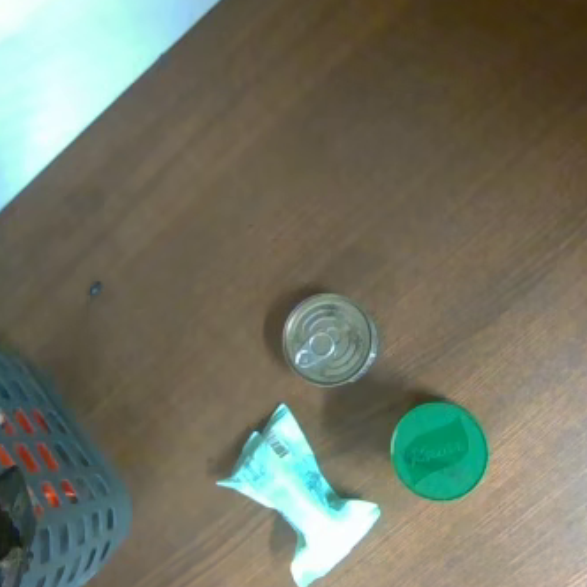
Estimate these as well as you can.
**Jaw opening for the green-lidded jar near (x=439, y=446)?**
65 mm

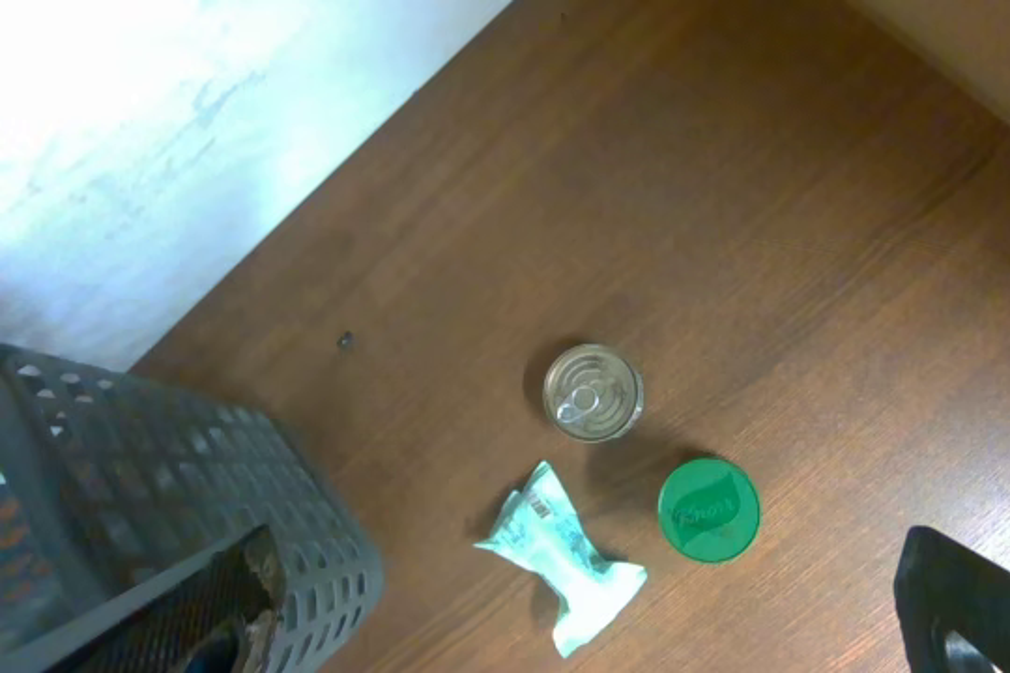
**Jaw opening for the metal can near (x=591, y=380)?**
76 mm

